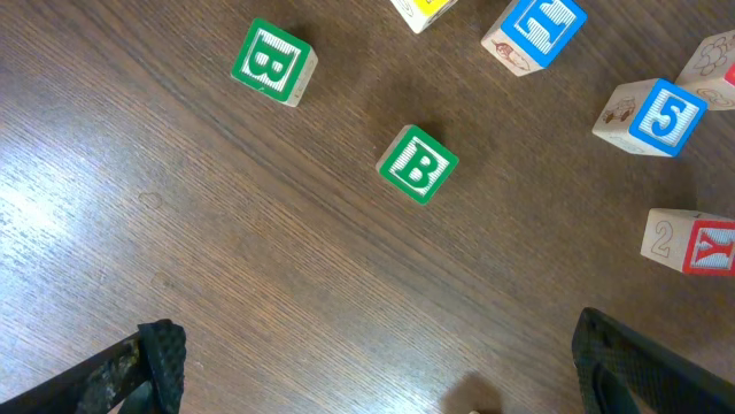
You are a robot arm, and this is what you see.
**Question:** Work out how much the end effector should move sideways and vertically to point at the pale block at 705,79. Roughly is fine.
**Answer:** 18 cm to the right, 5 cm up

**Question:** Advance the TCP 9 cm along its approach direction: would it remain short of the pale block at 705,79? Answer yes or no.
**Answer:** yes

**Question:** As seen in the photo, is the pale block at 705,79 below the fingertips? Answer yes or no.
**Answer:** no

